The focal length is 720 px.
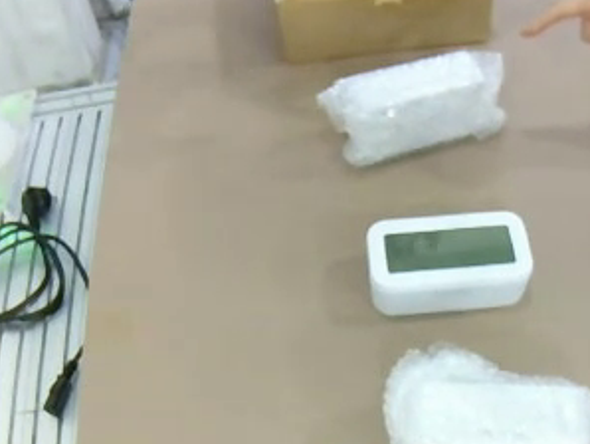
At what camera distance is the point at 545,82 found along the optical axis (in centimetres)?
77.3

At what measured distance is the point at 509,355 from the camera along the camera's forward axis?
57.2 centimetres

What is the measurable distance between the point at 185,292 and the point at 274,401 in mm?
139

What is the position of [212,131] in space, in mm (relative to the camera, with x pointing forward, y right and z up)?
(775, -89, 98)

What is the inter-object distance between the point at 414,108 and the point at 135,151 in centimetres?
30.3

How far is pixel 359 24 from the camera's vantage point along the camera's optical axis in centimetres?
79.4

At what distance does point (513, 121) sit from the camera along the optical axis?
73.8cm

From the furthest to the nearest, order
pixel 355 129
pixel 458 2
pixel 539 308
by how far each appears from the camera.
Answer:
pixel 458 2, pixel 355 129, pixel 539 308

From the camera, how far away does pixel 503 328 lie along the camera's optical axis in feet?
1.936

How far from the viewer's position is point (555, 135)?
0.721 metres

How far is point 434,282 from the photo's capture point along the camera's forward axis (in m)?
0.574

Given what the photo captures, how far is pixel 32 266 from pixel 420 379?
0.569 metres

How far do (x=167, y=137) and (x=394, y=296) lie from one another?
13.18 inches

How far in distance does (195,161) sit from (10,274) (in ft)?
1.004

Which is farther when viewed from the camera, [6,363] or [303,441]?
[6,363]

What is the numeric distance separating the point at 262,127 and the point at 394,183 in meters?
0.162

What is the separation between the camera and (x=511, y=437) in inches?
17.74

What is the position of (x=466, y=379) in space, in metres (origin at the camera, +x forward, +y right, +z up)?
(0.480, 0.118, -0.108)

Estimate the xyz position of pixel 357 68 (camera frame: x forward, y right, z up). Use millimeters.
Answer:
(815, 69, 177)

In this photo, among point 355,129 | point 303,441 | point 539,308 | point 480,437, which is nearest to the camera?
point 480,437

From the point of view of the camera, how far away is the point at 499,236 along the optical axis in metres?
0.594

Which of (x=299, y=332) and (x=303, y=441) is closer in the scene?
(x=303, y=441)
